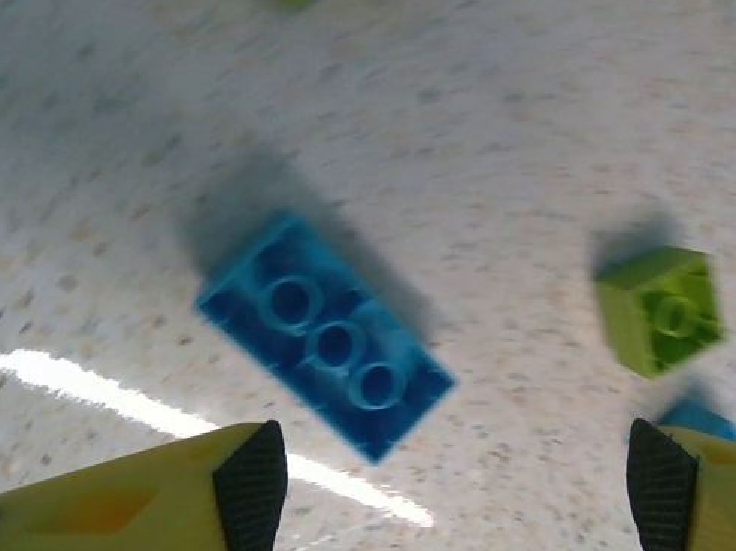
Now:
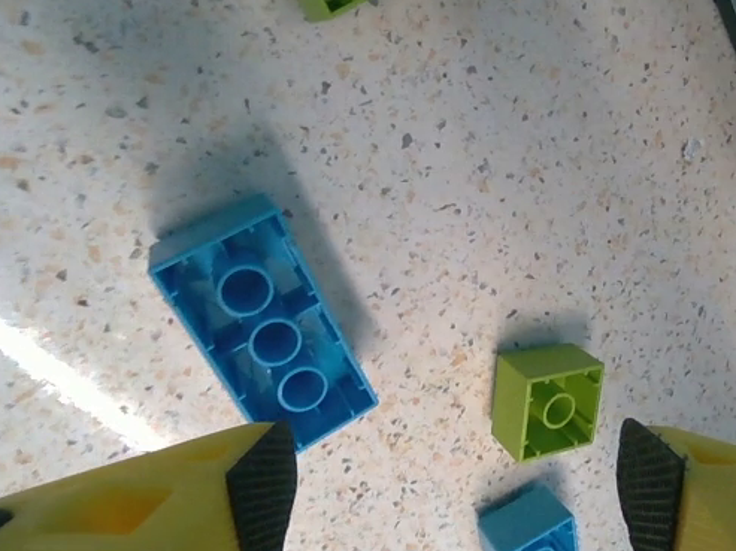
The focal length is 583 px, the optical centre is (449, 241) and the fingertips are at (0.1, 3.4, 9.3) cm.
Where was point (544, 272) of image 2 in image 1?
[615, 183]
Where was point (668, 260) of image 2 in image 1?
out of view
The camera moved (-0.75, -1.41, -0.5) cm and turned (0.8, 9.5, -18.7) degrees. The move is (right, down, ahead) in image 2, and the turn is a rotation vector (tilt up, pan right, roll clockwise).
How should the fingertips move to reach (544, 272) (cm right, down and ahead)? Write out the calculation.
In image 1: (615, 183)
Lens distortion: small
Corrected for the turn = (615, 183) rotated by (-0.8, -9.5, 18.7) degrees = (524, 232)
Disparity in y = 232 - 272 = -40 px
Pixels from centre = 232 - 241 = -9 px
Depth = (focal length * move down - pixels from centre * move ahead) / disparity = (583 * (-1.41) - (-9) * (-0.5)) / (-40) = (-822.03 - 4.5) / (-40) = -826.53 / (-40) = 20.7 cm
Right of the camera = (x - centre x) * depth / focal length = (544 - 449) * 20.7 / 583 = 3.4 cm
Down from the camera = (y - centre y) * depth / focal length = (272 - 241) * 20.7 / 583 = 1.1 cm
Offset = (right, down, depth) - fingertips = (3.4, 1.1, 20.7) - (0.1, 3.4, 9.3) = (3.3, -2.3, 11.4) cm
Would the fingertips close on that exact spot? no
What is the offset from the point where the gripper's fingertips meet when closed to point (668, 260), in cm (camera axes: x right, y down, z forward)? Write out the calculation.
In image 1: out of view, so can't triangulate
Estimated depth ≈ 23.1 cm
Right of the camera = (x - centre x) * depth / focal length = (668 - 449) * 23.1 / 583 = 8.7 cm
Down from the camera = (y - centre y) * depth / focal length = (260 - 241) * 23.1 / 583 = 0.8 cm
Offset = (right, down, depth) - fingertips = (8.7, 0.8, 23.1) - (0.1, 3.4, 9.3) = (8.6, -2.6, 13.8) cm
Would the fingertips close on that exact spot? no
